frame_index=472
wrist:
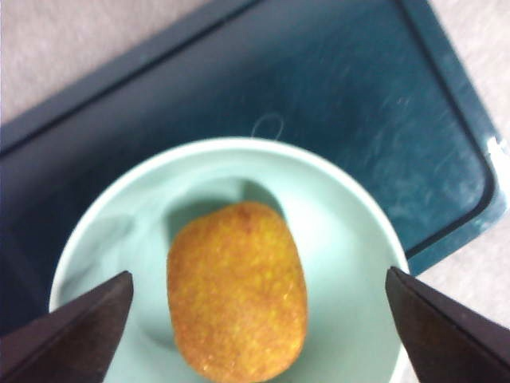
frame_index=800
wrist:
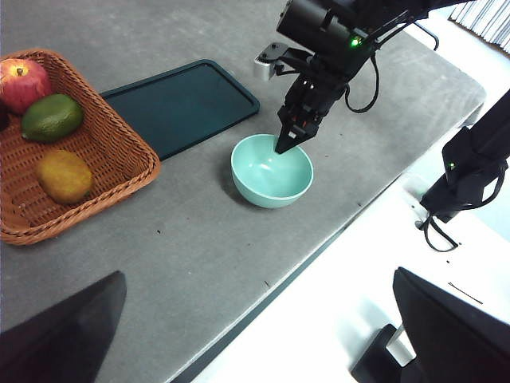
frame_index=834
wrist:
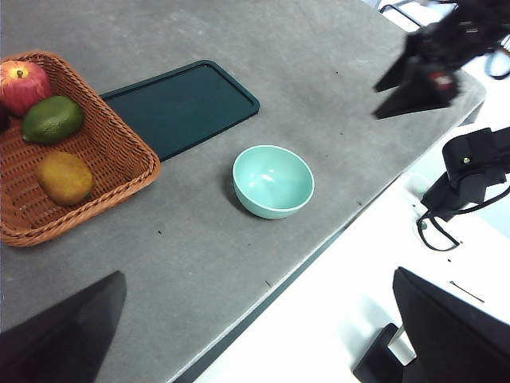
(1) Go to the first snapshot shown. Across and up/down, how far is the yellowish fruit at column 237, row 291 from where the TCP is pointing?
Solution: left by 0.009 meters, down by 0.009 meters
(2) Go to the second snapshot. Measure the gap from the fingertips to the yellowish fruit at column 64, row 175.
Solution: 0.390 meters
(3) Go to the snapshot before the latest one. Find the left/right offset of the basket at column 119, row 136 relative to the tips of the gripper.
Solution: left by 0.190 meters
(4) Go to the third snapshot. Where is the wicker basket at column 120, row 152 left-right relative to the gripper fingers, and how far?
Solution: left by 0.192 meters
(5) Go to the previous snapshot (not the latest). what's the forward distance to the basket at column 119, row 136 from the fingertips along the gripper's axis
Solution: 0.377 meters
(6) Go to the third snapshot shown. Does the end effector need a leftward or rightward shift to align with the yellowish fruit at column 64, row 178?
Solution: left
